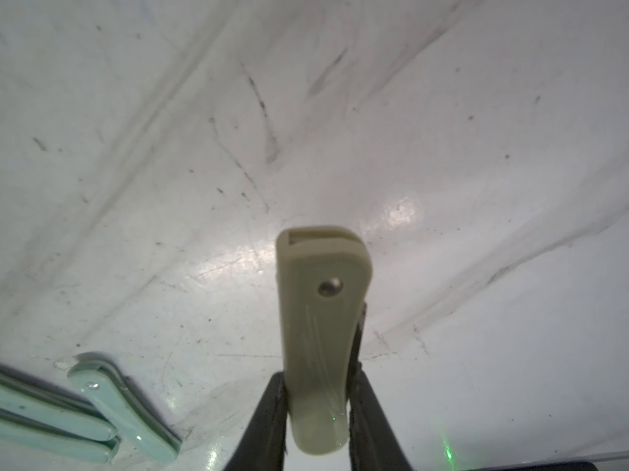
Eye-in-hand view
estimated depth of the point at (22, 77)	8.7 cm
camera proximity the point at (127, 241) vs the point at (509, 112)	the point at (509, 112)
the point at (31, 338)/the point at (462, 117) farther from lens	the point at (31, 338)
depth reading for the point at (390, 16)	7.6 cm
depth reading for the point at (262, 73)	8.4 cm
